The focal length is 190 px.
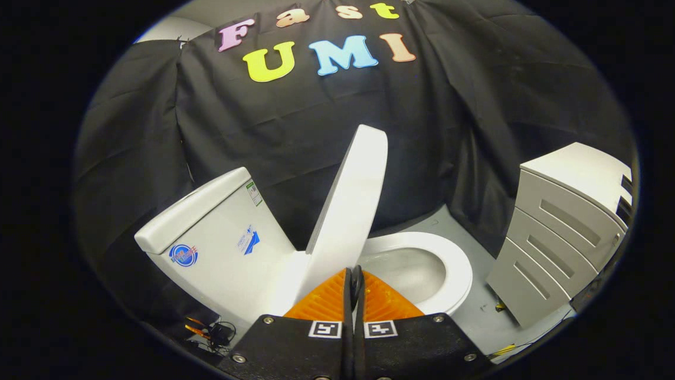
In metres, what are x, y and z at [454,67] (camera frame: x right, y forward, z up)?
(0.676, 0.777, 0.863)

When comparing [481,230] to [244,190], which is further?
[481,230]

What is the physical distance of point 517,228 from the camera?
34.5cm

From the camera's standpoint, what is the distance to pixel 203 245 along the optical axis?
0.255 metres

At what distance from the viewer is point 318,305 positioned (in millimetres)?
91

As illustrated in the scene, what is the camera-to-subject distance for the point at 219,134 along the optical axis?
897 mm

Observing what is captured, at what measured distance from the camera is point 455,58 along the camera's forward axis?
2.380 ft

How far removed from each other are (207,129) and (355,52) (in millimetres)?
1023

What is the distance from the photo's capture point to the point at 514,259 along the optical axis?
0.354m

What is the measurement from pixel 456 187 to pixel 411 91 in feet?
2.515

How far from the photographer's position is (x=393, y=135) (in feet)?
3.413

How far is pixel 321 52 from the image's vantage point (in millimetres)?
894

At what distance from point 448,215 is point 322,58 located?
1394 millimetres

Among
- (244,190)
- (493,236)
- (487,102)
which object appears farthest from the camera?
(493,236)

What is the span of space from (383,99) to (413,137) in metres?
0.318

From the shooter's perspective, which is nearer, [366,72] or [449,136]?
[366,72]

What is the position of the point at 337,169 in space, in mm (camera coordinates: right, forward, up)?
(-3, 1043, 126)

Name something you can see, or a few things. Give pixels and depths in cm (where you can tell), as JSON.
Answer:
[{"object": "grey drawer cabinet", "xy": [564, 229]}, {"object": "cistern", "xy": [209, 247], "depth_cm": 26.8}, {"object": "seat", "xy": [446, 264], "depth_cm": 35.0}, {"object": "toilet lid", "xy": [352, 206]}]
